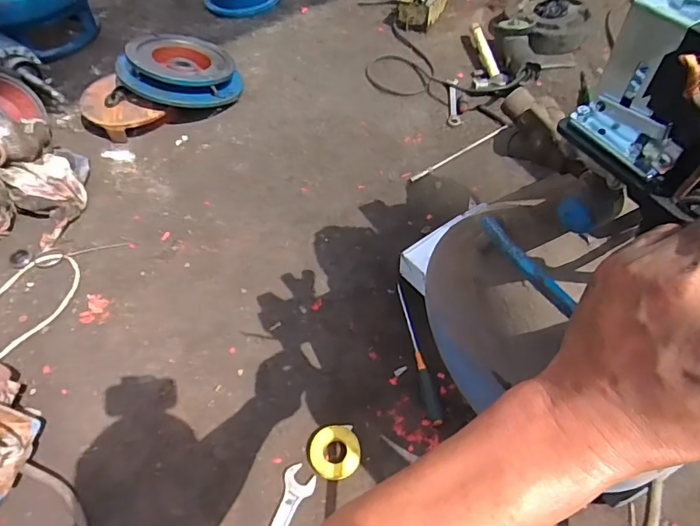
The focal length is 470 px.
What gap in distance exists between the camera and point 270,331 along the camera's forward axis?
832mm

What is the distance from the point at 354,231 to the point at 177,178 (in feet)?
1.457

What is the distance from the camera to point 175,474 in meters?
0.694

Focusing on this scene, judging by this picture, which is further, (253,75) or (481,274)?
(253,75)

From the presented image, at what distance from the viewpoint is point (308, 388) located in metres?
0.769

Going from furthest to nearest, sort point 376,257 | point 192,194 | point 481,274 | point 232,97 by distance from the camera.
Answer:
point 232,97
point 192,194
point 376,257
point 481,274

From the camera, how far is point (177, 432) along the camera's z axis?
0.733 metres

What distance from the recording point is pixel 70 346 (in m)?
0.828

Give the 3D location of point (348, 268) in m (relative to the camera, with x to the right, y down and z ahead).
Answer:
(-0.004, 0.010, 0.912)

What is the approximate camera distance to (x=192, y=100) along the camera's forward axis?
4.036 feet

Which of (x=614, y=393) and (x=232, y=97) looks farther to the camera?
(x=232, y=97)

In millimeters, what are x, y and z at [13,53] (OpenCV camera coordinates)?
(-912, -568, 1273)

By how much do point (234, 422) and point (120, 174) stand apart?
69.5cm

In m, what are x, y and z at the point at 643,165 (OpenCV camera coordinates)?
(0.158, -0.053, 0.253)

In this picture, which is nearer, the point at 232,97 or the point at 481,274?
the point at 481,274

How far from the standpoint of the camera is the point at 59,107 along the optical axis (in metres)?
1.292

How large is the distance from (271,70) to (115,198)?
0.605m

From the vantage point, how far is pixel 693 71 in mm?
174

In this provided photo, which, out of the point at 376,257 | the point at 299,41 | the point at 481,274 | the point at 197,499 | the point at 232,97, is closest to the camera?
the point at 481,274

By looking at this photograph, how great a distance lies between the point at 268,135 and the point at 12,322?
2.205ft

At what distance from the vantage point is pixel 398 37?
1.549 meters

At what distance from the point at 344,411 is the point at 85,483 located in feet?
1.276

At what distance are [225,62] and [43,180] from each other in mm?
545
